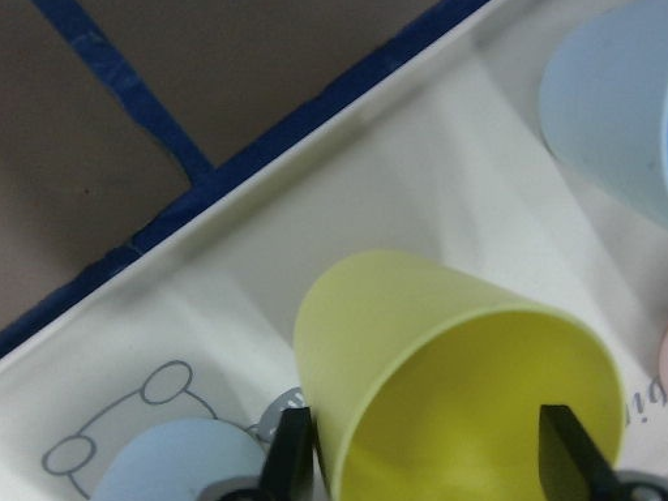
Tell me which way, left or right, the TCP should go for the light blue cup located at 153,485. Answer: Left, that's it.
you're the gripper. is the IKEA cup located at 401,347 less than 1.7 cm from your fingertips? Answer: no
